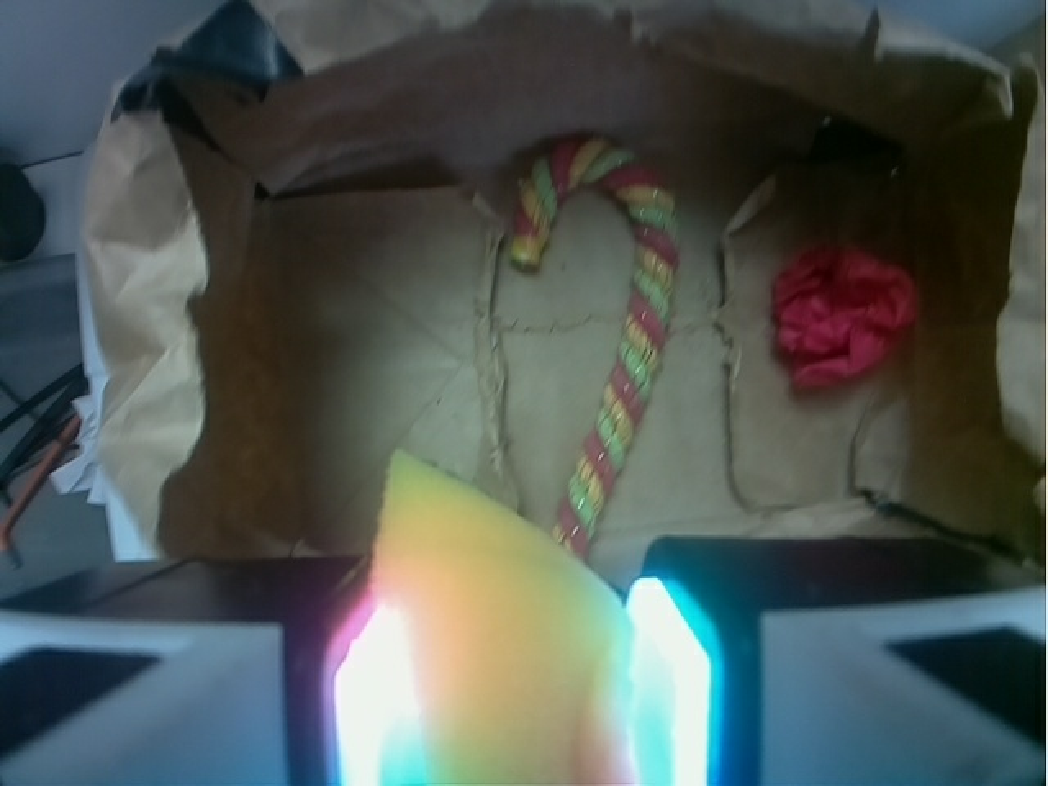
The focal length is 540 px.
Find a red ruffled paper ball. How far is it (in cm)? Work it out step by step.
Location: (844, 315)
Edge pixels: (841, 248), (850, 382)
Size in the image = sqrt((850 - 841)**2 + (382 - 248)**2) = 134 px
Real size ~ 5.3 cm
Depth = focal length * real size / size in the image = 540 * 5.3 / 134 = 21.4 cm
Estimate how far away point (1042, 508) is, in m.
0.12
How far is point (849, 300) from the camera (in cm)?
20.2
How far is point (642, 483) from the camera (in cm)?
23.3
